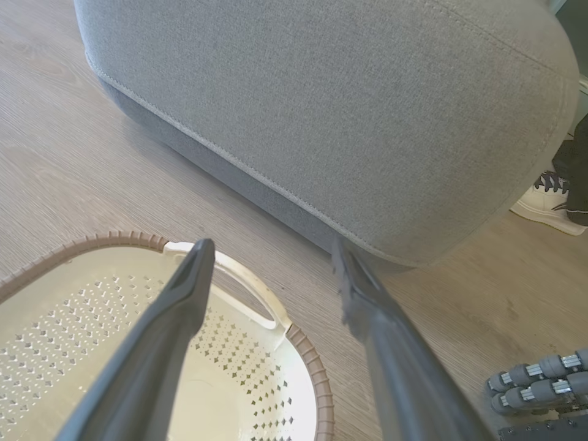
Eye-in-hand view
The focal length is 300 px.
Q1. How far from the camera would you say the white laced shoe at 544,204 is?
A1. Estimated at 709 mm.

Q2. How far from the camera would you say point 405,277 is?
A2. Estimated at 503 mm.

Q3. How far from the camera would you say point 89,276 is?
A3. Estimated at 227 mm.

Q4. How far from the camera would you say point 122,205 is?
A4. Estimated at 413 mm.

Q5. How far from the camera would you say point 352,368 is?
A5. Estimated at 376 mm.

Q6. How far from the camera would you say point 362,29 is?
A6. Estimated at 227 mm.

